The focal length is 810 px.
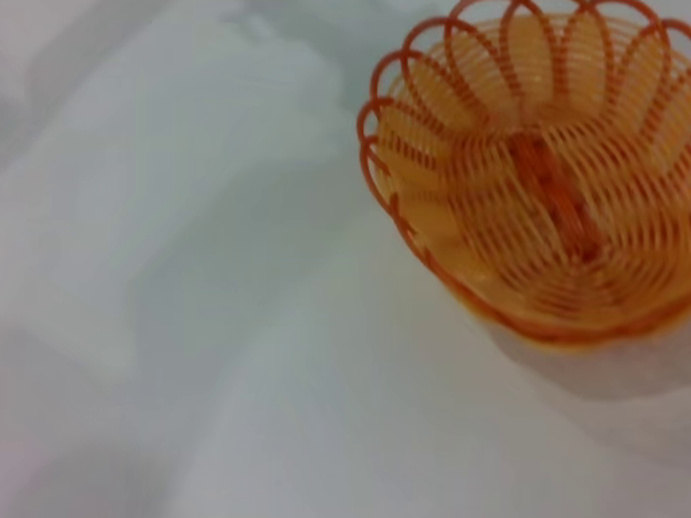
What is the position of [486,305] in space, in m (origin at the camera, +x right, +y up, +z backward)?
(0.047, -0.015, -0.268)

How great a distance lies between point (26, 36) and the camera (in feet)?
1.901

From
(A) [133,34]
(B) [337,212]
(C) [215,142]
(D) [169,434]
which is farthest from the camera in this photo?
(A) [133,34]

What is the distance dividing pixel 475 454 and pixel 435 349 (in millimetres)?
49

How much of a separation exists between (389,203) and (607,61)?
0.119 meters

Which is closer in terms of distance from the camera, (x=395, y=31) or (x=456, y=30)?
(x=456, y=30)

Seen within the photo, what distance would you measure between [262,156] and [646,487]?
0.254 meters

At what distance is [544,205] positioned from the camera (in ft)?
1.059

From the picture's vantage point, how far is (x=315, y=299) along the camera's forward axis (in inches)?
14.06

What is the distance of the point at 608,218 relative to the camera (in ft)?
1.018

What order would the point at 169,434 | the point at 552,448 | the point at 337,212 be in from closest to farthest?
the point at 552,448 → the point at 169,434 → the point at 337,212

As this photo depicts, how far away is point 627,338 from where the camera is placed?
0.836 ft

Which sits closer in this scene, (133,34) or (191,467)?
(191,467)

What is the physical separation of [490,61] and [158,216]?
18.2 cm

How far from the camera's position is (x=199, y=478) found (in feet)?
1.034

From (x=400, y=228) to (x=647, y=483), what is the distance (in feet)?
0.398

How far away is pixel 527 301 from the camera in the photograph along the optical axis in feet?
0.976

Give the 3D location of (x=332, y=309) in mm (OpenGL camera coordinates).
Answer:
(-6, -22, -352)

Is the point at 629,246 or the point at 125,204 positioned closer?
the point at 629,246

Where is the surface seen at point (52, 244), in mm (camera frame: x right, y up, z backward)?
(-150, 7, -428)

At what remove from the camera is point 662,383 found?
0.289m

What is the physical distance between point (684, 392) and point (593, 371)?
0.032 meters

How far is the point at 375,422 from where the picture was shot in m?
0.310
